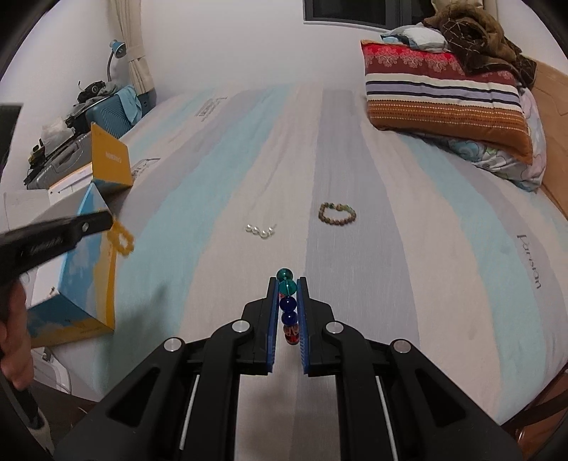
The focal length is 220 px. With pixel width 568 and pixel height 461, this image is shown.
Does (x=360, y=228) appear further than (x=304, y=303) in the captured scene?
Yes

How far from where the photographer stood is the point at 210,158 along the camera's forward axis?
532 mm

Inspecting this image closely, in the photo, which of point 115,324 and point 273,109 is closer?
point 115,324

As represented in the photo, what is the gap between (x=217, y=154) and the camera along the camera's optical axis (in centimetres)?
54.9

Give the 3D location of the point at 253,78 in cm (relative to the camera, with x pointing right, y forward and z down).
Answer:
(-20.1, 97.5, -83.5)

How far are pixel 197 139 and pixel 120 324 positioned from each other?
2.055ft

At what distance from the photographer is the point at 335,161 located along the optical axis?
19.62 inches

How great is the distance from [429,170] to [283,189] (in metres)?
0.400

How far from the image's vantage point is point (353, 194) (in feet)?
1.309

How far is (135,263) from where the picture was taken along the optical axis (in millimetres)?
292

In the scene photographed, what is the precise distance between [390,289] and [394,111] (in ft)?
2.136

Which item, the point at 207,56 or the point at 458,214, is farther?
the point at 207,56

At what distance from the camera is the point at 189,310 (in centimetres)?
24.4

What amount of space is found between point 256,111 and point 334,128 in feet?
1.128

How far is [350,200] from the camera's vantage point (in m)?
0.387

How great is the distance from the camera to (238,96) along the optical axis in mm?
933

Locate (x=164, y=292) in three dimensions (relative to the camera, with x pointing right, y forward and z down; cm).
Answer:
(-17.3, 25.9, 8.6)
